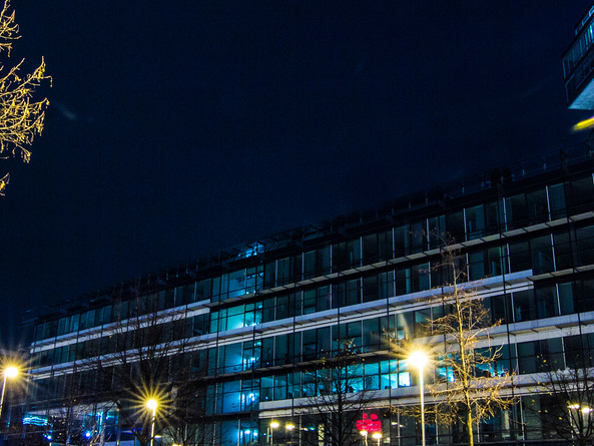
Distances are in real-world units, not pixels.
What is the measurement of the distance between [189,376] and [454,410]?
2270cm

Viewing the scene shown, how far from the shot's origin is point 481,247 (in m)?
45.8

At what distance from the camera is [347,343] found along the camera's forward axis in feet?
159

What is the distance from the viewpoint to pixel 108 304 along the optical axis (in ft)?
214

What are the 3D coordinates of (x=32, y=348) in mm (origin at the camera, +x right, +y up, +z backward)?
(-28124, -13339, -70302)

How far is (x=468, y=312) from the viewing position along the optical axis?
38038 millimetres

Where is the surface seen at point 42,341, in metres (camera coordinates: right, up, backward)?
(-26.72, -12.43, -69.47)

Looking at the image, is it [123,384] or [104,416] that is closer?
[123,384]

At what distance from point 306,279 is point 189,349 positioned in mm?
12448

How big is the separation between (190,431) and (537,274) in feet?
92.5

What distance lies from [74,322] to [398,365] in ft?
121

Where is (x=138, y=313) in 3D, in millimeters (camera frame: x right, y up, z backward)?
(-13574, -7732, -56985)

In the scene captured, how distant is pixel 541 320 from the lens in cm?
4162

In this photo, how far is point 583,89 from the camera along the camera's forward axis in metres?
71.2

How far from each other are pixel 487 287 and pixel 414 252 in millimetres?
5772

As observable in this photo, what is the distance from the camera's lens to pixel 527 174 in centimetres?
4545

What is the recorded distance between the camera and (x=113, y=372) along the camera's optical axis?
47741mm

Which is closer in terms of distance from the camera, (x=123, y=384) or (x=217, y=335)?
(x=123, y=384)

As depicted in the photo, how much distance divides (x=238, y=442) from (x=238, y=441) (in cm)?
7

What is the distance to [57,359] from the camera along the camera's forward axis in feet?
220
